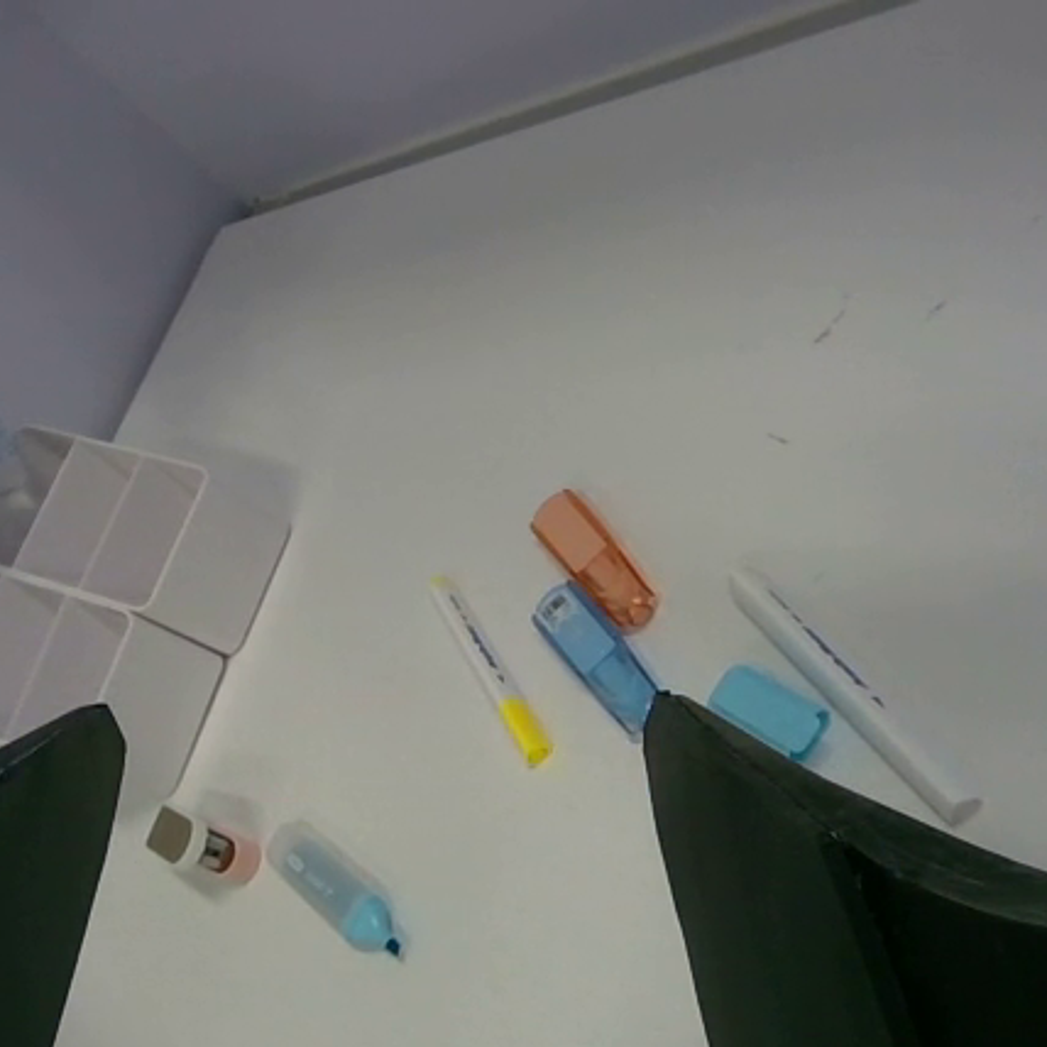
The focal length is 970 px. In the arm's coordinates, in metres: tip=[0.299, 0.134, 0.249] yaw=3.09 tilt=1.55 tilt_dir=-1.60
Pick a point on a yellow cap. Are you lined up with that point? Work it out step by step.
Yellow cap: pixel (522, 722)
Spot straight below the gripper: (881, 1017)
Error right in the picture: about -0.108 m
Error up in the picture: about 0.137 m
Picture right, in the arm's axes = (cos(yaw), sin(yaw)) = (cos(3.09), sin(3.09)) = (-0.999, 0.052)
Picture up, in the arm's axes = (-sin(yaw), cos(yaw)) = (-0.052, -0.999)
Move = error right * picture right + error up * picture up = -0.108 * (-0.999, 0.052) + 0.137 * (-0.052, -0.999) = (0.101, -0.142) m
New position = tip + move = (0.299, 0.134) + (0.101, -0.142) = (0.400, -0.008) m
Length of the move = sqrt(0.101^2 + (-0.142)^2) = 0.174 m
Lined up (within 0.02 m)? 0.174 >= 0.02, so no
